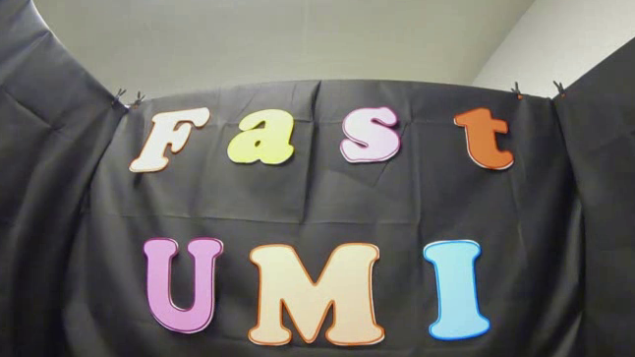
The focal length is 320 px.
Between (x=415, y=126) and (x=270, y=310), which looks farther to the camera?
(x=415, y=126)

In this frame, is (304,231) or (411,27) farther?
(411,27)

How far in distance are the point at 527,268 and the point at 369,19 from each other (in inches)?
65.15

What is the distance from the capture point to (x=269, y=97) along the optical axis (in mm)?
1023

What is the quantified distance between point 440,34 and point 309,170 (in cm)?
146.0

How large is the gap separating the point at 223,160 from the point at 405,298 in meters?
0.670

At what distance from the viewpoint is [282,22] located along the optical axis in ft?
5.354

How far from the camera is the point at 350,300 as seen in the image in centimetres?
69.0

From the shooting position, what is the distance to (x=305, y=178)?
0.856m

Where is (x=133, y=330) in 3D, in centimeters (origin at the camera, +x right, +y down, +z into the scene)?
(-59.0, 46.4, 71.9)

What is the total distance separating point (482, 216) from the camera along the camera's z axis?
2.470ft

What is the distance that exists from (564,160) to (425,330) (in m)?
0.773

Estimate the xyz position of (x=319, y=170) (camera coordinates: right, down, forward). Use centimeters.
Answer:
(0.6, -2.5, 86.8)

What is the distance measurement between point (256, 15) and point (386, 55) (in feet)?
2.881

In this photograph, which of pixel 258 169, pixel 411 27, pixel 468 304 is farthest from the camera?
pixel 411 27

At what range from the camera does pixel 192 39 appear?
170.8 cm

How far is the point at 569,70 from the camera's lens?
36.00 inches

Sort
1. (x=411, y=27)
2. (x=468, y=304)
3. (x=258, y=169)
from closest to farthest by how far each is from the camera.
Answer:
(x=468, y=304)
(x=258, y=169)
(x=411, y=27)

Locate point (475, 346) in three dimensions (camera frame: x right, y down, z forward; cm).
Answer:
(38.3, 46.9, 59.7)

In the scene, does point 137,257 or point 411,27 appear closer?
point 137,257

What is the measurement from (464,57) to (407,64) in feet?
1.275

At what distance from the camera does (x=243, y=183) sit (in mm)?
867

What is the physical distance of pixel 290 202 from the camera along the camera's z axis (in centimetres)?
82.7
